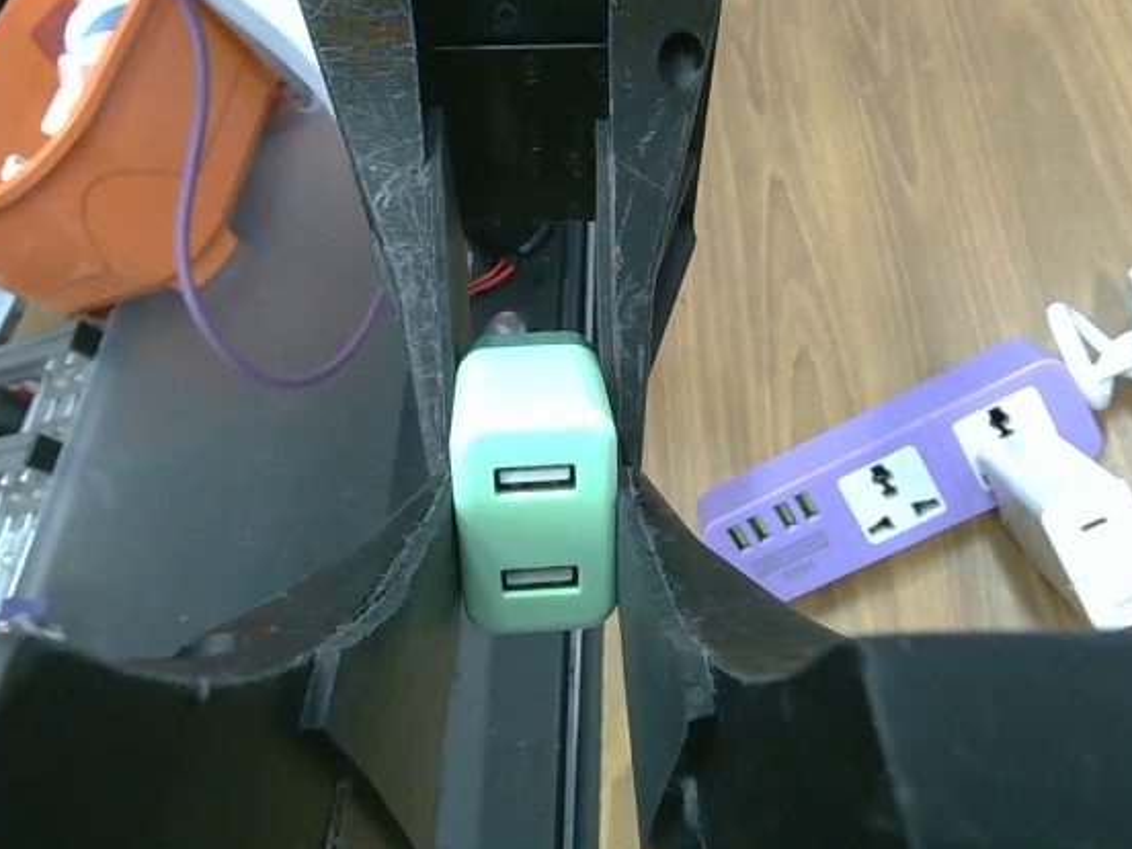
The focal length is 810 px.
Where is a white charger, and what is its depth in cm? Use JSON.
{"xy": [1069, 511], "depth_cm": 26.1}
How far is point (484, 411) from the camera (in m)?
0.131
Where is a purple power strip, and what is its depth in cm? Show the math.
Pixel: (886, 480)
Opposite edges: (866, 412), (928, 537)
Size in the image = sqrt((928 - 866)**2 + (537 - 412)**2) = 140 px
Physical size ~ 5.7 cm
Depth = focal length * physical size / size in the image = 810 * 5.7 / 140 = 33.0 cm
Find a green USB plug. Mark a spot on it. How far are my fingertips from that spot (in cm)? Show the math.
Where the fingertips would meet: at (541, 487), depth ~ 14.9 cm
Green USB plug: at (532, 443), depth ~ 12.7 cm
Ahead = object depth - fingertip depth = 12.7 - 14.9 = -2.2 cm
Right of the fingertips ~ -0.1 cm
Down from the fingertips ~ -1.0 cm
Straight-line distance = sqrt(ahead**2 + right**2 + down**2) = sqrt((-2.2)**2 + (-0.1)**2 + (-1.0)**2) = 2.4 cm
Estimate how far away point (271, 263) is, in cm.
68.3
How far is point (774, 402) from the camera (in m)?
0.414
